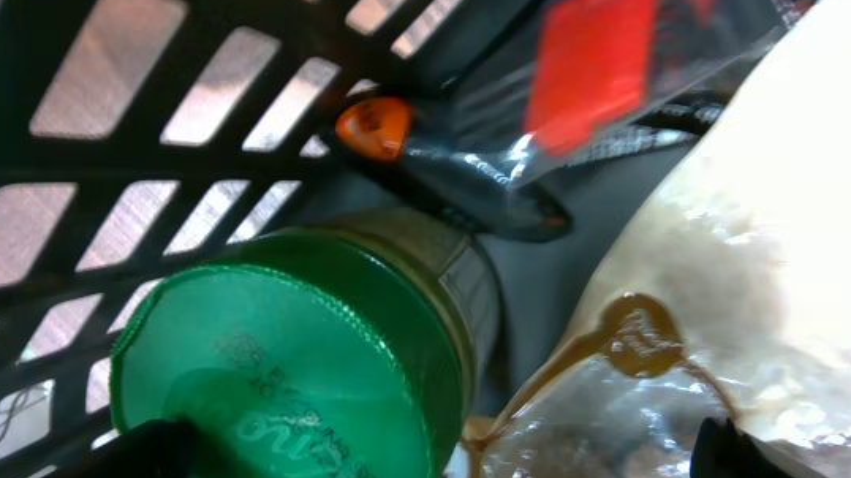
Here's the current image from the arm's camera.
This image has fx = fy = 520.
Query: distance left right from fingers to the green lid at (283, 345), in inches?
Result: From here, 1.0 in left.
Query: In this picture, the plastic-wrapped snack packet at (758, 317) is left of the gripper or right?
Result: It's right for the plastic-wrapped snack packet at (758, 317).
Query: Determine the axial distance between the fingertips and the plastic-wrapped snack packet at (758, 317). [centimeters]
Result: About 3.6 cm along the axis.
